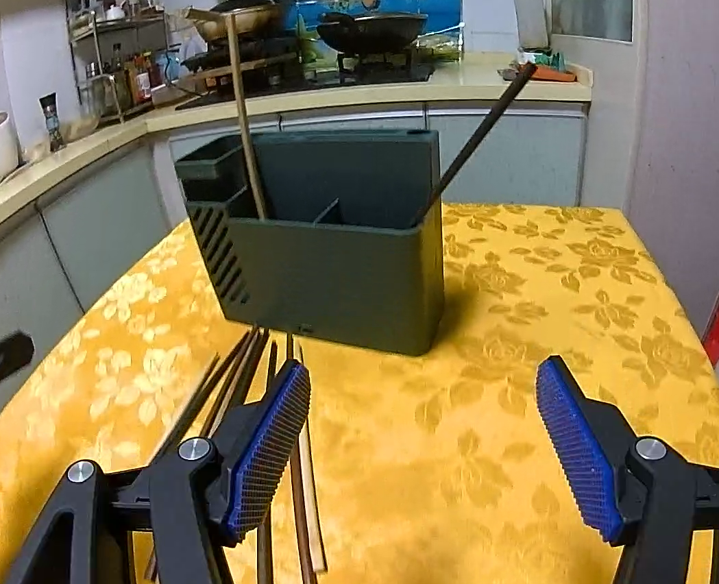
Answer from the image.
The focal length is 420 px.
<question>Would you say pixel (470, 454) lies more than 0.53 m from where the camera is? Yes or no?</question>
<answer>No</answer>
<question>Camera distance of pixel (443, 49) in m? Digits only.</question>
<answer>1.270</answer>
<question>Measure pixel (469, 7) to pixel (653, 192), straight line. (Unit: m) Digits only.</question>
<answer>0.972</answer>
